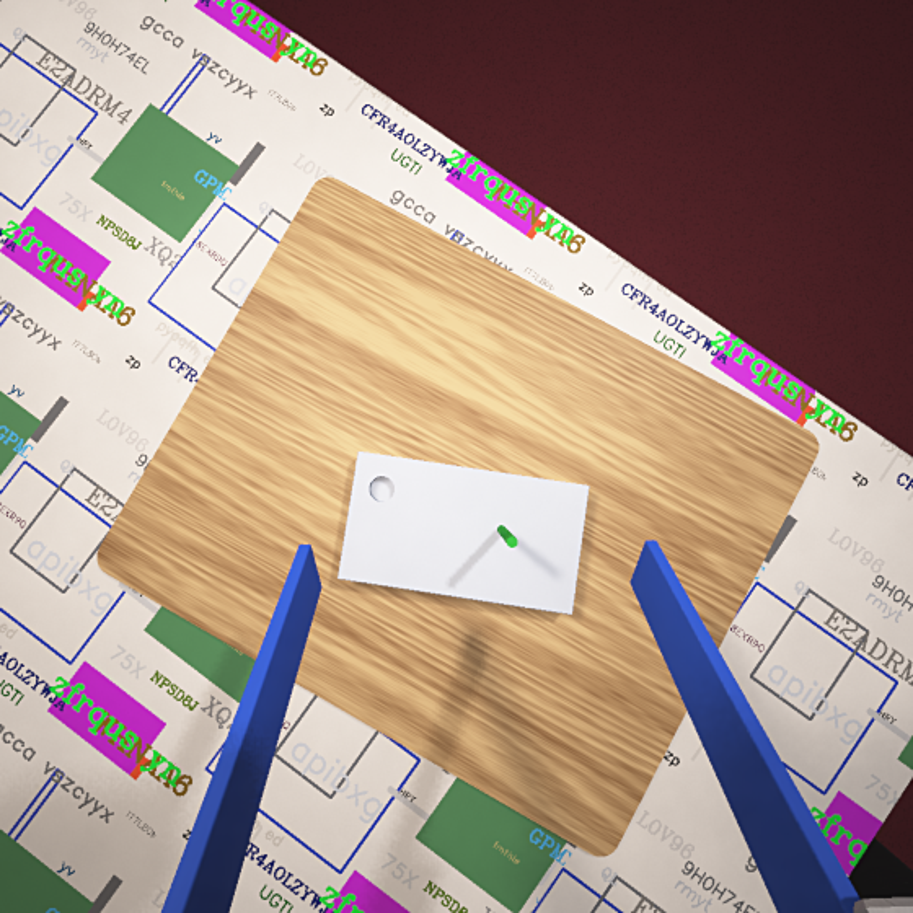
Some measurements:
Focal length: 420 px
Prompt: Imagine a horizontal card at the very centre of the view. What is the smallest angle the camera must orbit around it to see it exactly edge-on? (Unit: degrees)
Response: about 87°

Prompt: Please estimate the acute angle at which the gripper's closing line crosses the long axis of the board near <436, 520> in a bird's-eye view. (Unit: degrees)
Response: about 9°

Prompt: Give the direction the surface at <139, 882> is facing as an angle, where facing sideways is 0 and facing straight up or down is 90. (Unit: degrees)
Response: about 90°

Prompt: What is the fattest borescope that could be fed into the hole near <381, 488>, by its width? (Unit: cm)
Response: about 1.2 cm

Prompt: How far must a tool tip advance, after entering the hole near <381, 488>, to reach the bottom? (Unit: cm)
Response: about 0.5 cm

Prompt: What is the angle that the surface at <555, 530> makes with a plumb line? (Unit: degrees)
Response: about 90°

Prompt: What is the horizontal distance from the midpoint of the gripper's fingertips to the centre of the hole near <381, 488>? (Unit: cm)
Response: about 4.7 cm

